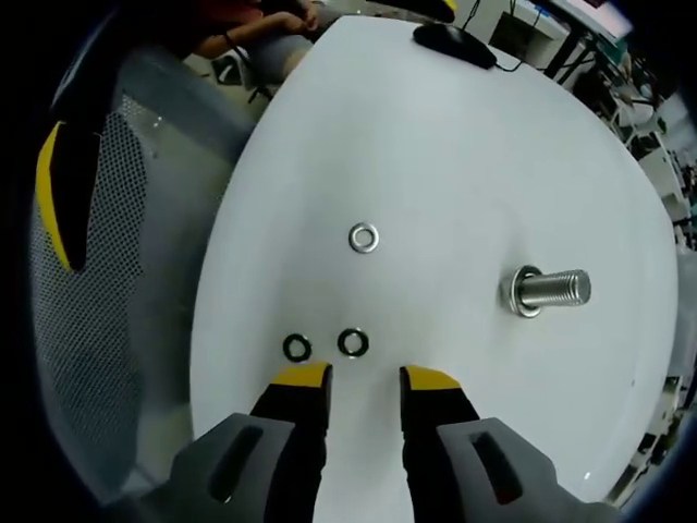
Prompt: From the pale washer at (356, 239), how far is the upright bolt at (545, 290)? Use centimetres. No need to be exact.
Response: 12 cm

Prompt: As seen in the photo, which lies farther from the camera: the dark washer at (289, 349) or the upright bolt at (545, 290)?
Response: The dark washer

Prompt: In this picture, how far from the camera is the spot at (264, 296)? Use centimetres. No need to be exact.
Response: 14 cm

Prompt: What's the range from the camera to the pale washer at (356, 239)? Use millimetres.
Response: 147 mm

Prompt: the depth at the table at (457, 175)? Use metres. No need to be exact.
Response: 0.15 m

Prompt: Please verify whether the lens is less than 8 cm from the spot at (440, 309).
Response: No

